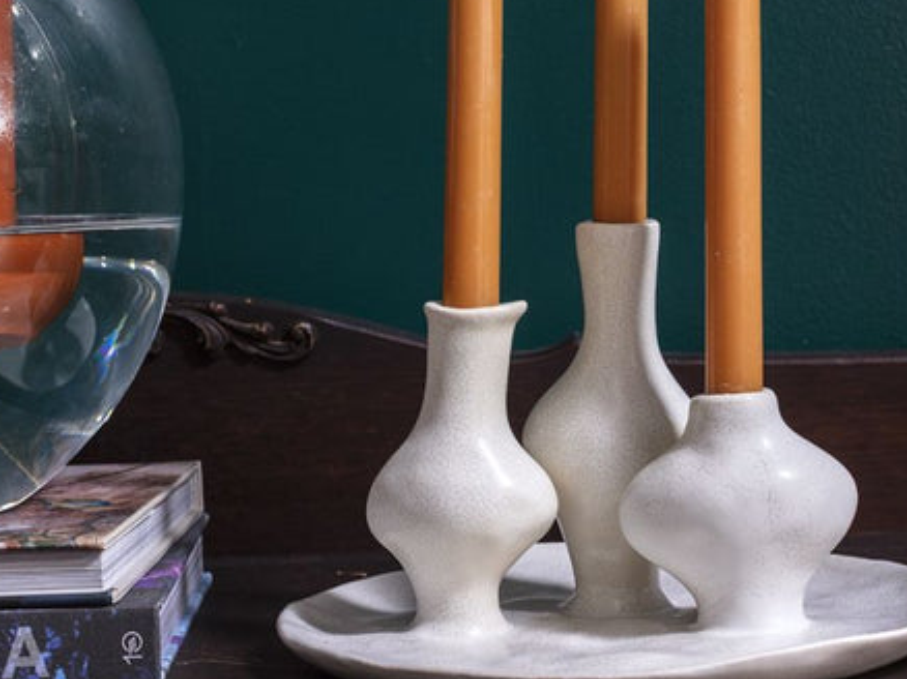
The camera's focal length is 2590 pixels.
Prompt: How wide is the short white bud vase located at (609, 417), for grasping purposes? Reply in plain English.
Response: That'd be about 6.5 cm.

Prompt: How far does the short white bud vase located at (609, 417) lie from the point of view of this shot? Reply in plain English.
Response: Close to 109.4 cm.

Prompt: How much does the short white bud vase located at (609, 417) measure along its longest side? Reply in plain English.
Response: 16.8 cm end to end.

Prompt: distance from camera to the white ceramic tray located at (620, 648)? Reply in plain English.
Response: Roughly 104.2 cm from the viewpoint.

